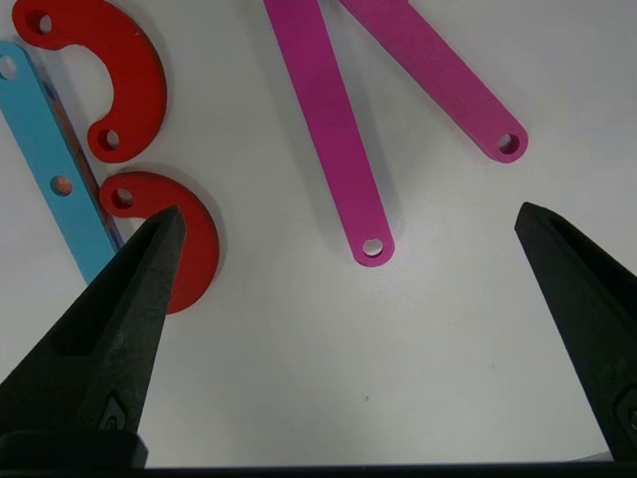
**What depth would a depth sensor at the camera report for the point at 620,392?
1) 2.1 in
2) 3.2 in**
2) 3.2 in

**Compute the norm of the vector from the point at 620,392 to the point at 252,351.
1) 12.2 in
2) 4.1 in
3) 7.1 in
4) 21.2 in**
3) 7.1 in

**Does the point at 325,447 lie beyond 20 in of the camera?
1) Yes
2) No**
2) No

**In this photo, does the point at 252,351 lie less than 4.1 in from the point the shot was taken from?
1) No
2) Yes**
1) No

**The point at 484,174 is how far from the camera?
1) 7.8 in
2) 4.6 in
3) 2.7 in**
1) 7.8 in

